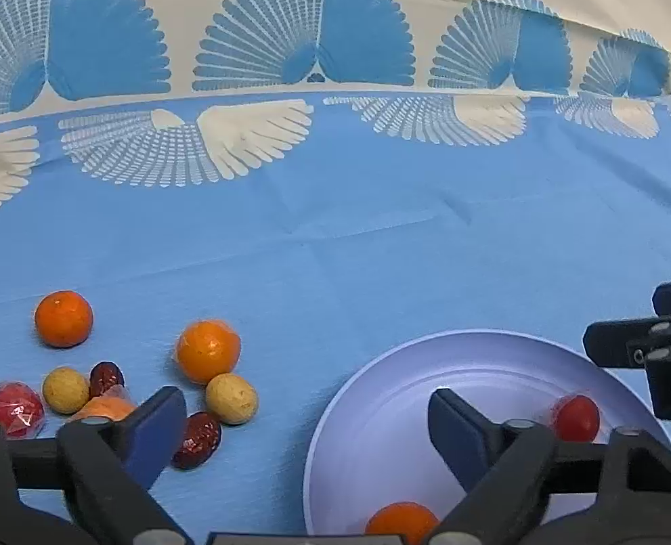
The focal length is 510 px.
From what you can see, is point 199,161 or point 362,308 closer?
point 362,308

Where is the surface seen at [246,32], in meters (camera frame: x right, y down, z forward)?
(-0.096, -0.265, 0.505)

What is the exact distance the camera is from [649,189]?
0.481m

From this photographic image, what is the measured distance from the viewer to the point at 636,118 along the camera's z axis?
2.196 ft

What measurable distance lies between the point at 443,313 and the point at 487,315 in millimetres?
31

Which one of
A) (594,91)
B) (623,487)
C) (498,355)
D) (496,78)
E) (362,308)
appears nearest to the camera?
(623,487)

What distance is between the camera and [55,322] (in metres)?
0.268

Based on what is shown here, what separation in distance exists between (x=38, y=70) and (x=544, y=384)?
53.1cm

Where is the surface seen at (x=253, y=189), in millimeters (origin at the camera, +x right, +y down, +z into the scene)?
(-71, -72, 429)

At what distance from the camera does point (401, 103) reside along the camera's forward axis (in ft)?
1.905

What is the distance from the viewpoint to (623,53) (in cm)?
71.5

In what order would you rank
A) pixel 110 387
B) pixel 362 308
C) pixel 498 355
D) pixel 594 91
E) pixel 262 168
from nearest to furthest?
pixel 110 387, pixel 498 355, pixel 362 308, pixel 262 168, pixel 594 91

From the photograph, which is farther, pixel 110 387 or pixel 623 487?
pixel 110 387

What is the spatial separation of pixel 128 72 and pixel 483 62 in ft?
1.522

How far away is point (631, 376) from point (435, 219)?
20.3cm

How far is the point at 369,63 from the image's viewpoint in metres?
0.579

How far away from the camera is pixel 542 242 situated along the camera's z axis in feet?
1.309

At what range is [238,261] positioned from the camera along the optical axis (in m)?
0.357

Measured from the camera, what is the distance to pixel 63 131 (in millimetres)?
462

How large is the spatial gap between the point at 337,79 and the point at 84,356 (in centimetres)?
43.8

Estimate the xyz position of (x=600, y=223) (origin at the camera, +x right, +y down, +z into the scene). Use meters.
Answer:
(0.253, -0.047, 0.430)

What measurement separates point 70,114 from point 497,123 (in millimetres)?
493

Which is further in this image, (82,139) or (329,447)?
(82,139)
